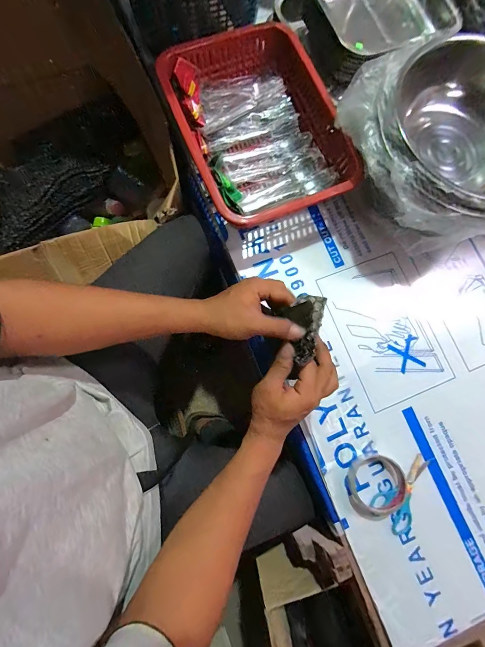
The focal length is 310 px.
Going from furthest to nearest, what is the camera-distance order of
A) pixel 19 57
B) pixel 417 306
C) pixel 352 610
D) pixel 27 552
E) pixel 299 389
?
pixel 352 610, pixel 19 57, pixel 417 306, pixel 299 389, pixel 27 552

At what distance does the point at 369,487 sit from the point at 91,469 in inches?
16.34

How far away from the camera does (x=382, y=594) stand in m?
0.463

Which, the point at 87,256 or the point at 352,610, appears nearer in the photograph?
the point at 87,256

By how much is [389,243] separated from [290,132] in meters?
0.279

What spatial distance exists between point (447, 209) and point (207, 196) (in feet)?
1.250

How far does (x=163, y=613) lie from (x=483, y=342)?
61.1 centimetres

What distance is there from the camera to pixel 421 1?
1.939 ft

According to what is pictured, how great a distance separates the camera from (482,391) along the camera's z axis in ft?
1.749

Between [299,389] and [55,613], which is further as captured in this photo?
[299,389]

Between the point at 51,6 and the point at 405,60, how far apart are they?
0.630 metres

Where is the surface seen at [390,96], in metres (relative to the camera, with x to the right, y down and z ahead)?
(0.209, -0.319, 0.441)

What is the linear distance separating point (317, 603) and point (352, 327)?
724 mm

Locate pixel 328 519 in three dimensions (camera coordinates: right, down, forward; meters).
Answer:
(0.136, 0.310, 0.496)

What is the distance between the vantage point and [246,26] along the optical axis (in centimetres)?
54.6

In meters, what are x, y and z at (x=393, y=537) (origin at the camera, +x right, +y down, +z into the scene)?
(0.232, 0.328, 0.481)

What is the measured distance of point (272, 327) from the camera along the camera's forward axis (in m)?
0.356

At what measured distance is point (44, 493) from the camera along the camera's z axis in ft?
0.762

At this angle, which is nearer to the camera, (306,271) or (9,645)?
(9,645)

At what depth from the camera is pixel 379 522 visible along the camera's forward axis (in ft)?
1.582

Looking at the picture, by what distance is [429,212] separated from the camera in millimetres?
443

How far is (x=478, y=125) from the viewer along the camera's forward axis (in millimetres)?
489

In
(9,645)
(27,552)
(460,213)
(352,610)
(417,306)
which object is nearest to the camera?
(9,645)
